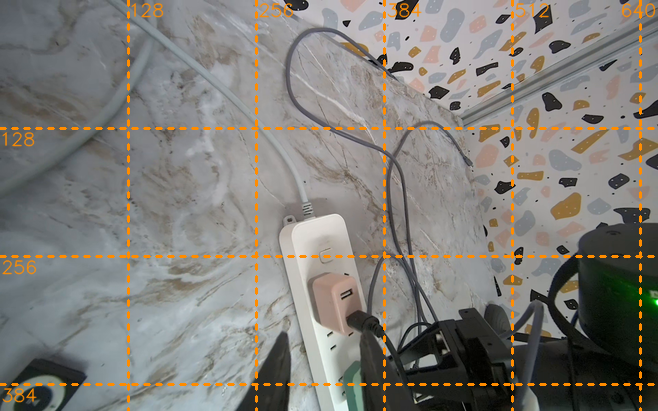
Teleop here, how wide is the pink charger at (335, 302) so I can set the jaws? 3.9 centimeters
